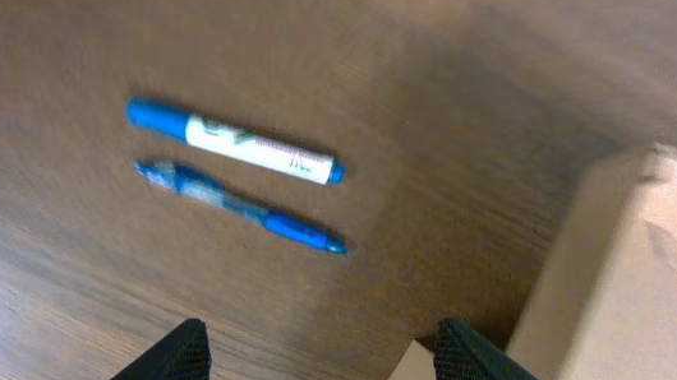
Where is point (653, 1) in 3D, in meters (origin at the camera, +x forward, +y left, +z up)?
(0.319, -0.239, 0.143)

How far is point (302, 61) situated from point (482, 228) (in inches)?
6.70

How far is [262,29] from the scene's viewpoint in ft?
0.91

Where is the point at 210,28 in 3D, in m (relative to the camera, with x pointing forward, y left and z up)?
(0.273, 0.085, 0.107)

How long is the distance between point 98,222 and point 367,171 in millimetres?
177

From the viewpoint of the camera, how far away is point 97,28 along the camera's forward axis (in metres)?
0.26

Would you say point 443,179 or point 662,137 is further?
point 662,137

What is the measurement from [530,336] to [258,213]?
0.558 ft

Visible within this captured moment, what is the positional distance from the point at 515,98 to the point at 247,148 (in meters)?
0.19

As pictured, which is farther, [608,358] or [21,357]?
[21,357]

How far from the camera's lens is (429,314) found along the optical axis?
0.937ft

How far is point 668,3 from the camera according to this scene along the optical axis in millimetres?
320

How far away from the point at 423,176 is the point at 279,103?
110 mm

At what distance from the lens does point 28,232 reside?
0.25 m

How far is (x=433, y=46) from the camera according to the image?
0.29 m

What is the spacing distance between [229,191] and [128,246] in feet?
0.24

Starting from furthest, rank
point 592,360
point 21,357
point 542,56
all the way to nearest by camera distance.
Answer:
point 542,56
point 21,357
point 592,360

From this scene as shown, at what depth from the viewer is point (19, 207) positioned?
0.25m

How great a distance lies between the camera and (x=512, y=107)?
30.0 cm

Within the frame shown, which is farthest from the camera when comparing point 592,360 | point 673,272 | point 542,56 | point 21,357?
point 542,56

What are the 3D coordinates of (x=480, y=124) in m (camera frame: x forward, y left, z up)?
(0.296, -0.101, 0.047)

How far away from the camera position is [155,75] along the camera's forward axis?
26.7 centimetres

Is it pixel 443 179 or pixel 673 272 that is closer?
pixel 673 272
